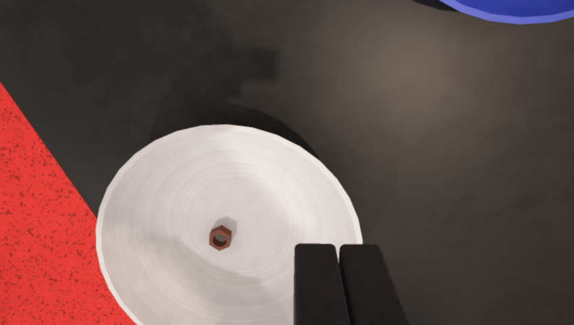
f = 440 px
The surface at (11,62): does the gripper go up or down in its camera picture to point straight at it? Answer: up
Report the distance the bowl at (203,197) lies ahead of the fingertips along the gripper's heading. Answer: approx. 16.9 cm
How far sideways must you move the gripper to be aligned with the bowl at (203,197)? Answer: left 6.3 cm
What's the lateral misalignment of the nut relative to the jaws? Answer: left 5.5 cm
